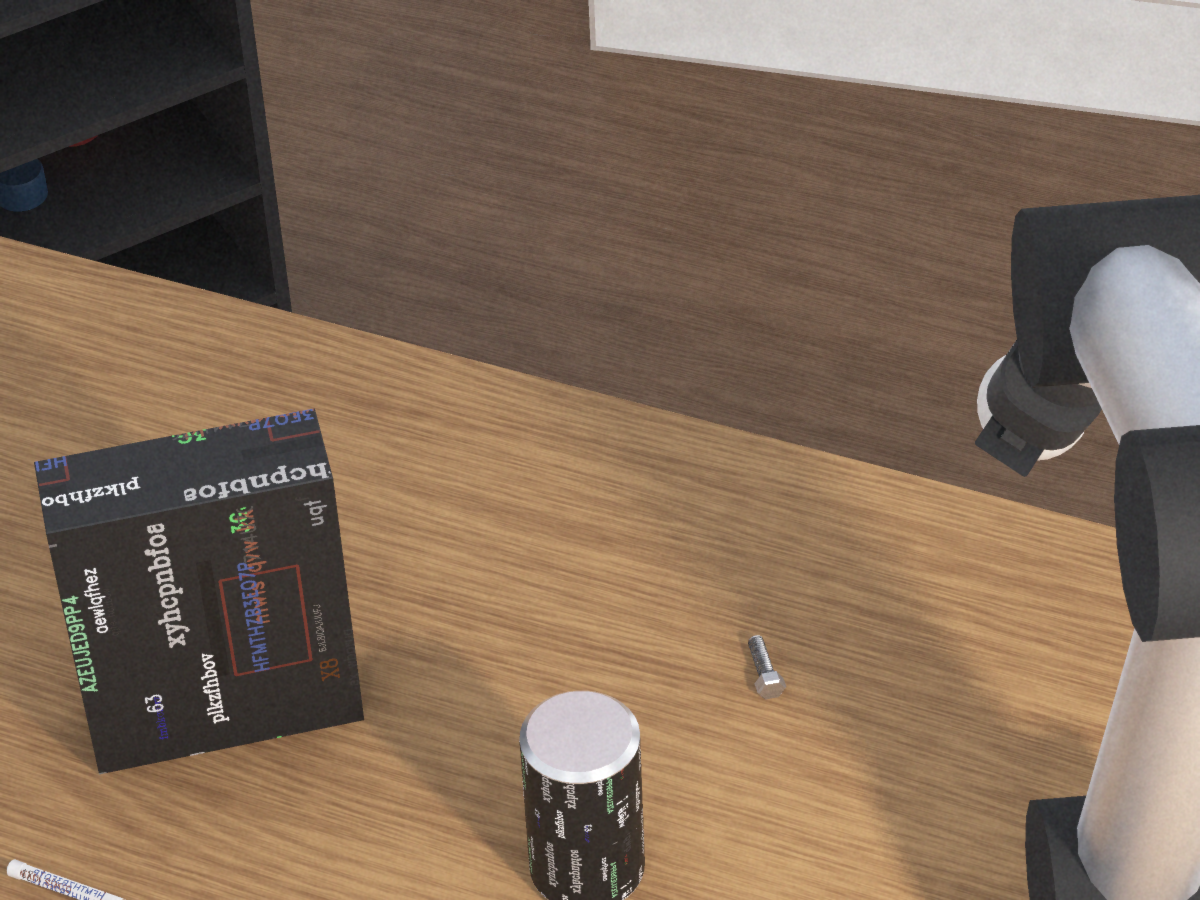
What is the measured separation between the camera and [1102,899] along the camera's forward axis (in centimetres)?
168.6

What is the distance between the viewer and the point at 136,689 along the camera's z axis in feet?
6.210

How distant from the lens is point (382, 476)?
2105mm

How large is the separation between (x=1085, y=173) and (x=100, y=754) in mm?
1777

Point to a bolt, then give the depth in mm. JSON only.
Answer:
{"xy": [765, 670], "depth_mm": 1962}

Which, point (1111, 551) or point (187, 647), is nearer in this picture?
point (187, 647)

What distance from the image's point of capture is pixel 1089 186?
342.2 cm

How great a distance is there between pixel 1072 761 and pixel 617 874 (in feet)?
0.939

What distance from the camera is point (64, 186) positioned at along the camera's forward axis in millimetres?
3030

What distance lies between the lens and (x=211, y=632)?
1.875 meters

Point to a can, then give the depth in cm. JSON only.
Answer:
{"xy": [583, 797], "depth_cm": 177.6}

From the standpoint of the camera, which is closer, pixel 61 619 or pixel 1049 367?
pixel 1049 367

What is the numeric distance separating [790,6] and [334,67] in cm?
51.2

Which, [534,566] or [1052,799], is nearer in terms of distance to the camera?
[1052,799]

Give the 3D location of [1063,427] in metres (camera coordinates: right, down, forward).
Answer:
(0.254, -0.012, 1.796)

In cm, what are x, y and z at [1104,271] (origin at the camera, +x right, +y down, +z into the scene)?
(24.8, -8.8, 161.1)

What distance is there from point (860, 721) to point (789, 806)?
7.8 centimetres

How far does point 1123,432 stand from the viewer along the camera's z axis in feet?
4.902

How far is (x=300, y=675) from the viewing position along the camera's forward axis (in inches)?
75.51
